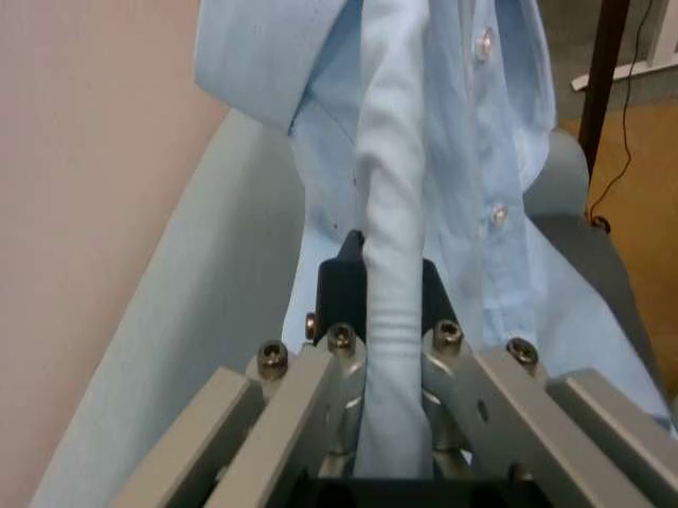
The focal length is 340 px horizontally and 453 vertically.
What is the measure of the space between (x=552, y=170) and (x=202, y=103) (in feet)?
2.387

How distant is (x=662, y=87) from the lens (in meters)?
1.310

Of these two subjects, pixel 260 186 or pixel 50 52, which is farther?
pixel 260 186

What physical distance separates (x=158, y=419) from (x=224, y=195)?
0.948 ft

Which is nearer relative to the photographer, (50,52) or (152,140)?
(50,52)

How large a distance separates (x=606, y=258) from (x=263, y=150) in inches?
27.68

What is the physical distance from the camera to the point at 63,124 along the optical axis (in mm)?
463

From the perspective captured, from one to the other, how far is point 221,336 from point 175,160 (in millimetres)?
284

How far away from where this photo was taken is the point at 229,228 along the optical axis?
578mm

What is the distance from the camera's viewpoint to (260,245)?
2.092ft

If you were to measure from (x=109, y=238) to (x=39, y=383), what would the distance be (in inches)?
6.66

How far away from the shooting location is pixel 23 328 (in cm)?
40.4

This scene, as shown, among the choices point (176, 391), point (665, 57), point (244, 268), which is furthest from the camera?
point (665, 57)

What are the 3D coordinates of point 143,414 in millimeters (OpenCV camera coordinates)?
(-236, 146, 418)

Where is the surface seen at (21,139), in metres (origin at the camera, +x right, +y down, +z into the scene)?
(-0.386, -0.108, 0.418)

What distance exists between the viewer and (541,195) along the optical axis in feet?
2.327

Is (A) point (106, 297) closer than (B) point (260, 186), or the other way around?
(A) point (106, 297)

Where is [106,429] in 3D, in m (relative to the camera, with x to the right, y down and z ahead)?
(-0.272, 0.155, 0.403)

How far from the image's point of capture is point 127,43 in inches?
22.28

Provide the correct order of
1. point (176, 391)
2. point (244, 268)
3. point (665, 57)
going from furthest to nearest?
point (665, 57) → point (244, 268) → point (176, 391)

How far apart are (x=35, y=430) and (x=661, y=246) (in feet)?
4.893

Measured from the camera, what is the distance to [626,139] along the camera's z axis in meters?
1.246

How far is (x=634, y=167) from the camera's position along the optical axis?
117.9 cm
